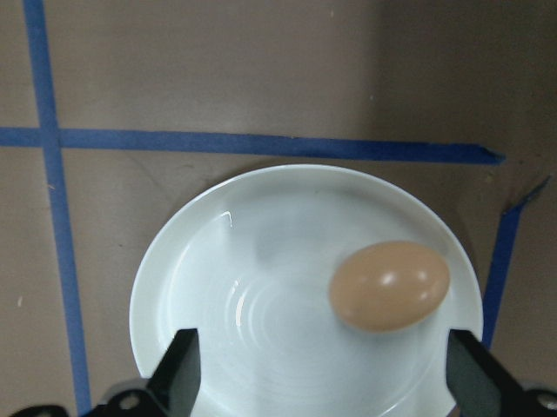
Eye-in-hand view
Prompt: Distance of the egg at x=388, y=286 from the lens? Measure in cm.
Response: Around 21.0 cm.

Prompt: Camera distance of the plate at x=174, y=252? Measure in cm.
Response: It's about 21.4 cm away.

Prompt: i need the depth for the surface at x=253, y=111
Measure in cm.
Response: Depth: 20.1 cm.

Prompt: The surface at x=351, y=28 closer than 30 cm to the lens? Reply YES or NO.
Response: YES

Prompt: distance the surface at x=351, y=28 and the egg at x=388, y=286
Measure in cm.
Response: I get 12.9 cm.

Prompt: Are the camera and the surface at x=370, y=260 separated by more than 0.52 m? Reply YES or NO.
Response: NO

